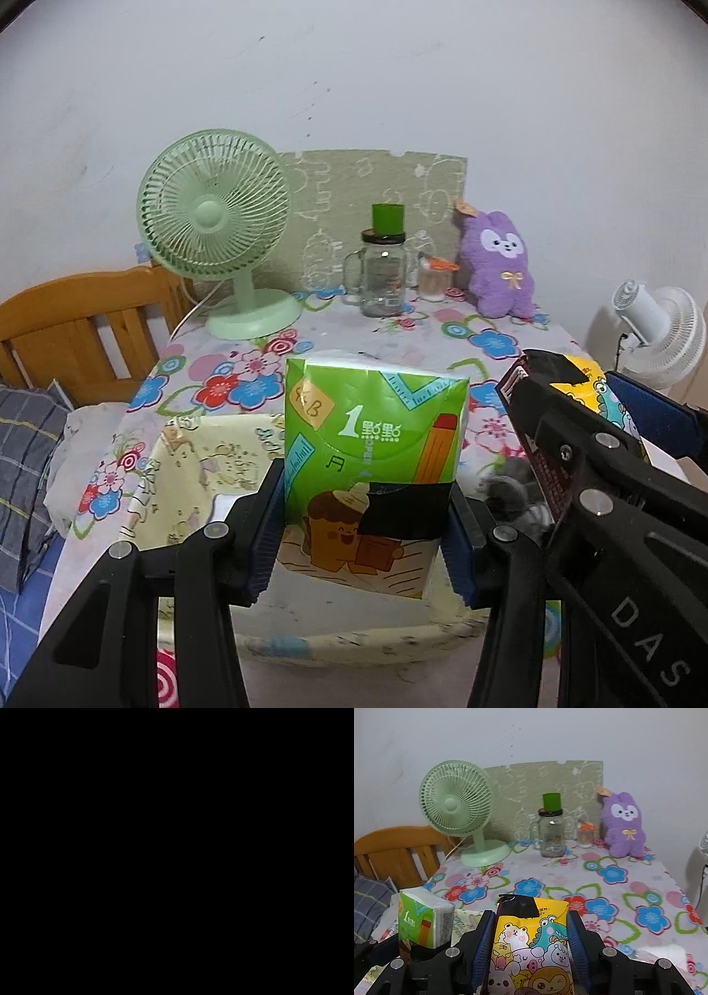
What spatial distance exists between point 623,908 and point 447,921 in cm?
35.1

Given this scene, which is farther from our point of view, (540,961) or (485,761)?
(485,761)

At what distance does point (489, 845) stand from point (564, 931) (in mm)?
585

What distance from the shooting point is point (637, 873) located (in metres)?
0.452

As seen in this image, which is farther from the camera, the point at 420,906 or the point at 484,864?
the point at 484,864

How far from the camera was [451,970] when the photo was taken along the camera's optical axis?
6.3cm

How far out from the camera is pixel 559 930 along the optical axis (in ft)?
0.339

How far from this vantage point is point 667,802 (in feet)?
1.883

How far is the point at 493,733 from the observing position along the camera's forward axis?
1.847ft

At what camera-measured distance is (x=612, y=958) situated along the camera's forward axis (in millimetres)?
66

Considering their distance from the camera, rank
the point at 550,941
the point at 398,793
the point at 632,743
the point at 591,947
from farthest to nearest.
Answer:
the point at 398,793, the point at 632,743, the point at 550,941, the point at 591,947

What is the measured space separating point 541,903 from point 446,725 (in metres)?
0.745

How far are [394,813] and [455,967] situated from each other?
94.7cm

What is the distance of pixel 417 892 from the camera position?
0.127 metres

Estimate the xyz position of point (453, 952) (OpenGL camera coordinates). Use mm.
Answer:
(-35, -44, -71)

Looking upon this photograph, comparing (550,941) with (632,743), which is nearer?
(550,941)

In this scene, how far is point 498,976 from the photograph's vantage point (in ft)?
0.276

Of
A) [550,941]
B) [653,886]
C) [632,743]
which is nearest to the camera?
[550,941]

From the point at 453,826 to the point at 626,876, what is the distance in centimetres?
47.5

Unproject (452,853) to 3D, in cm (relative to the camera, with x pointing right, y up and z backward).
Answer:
(-31.2, -0.4, -71.6)

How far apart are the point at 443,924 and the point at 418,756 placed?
781 mm

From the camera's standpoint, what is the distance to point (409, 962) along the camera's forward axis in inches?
4.21

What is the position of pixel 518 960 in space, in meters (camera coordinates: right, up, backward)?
(-0.007, -0.059, -0.091)
